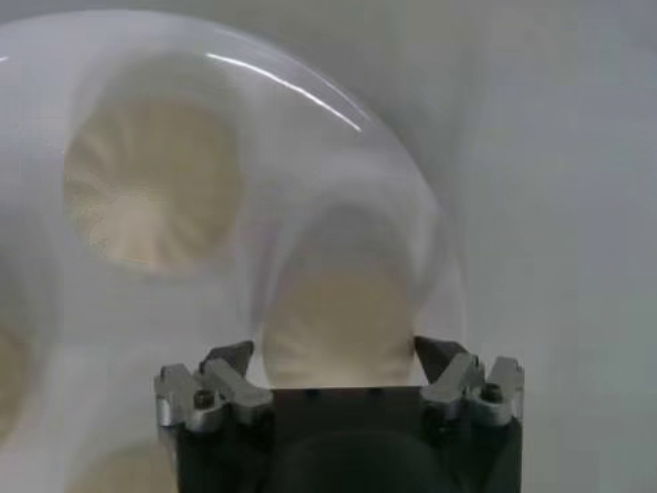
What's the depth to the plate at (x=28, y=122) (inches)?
7.8

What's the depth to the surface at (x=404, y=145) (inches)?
10.2

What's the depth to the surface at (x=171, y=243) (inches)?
8.7

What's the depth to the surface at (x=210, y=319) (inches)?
9.1

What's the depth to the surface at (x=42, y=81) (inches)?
7.7

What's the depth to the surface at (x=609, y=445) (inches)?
12.0

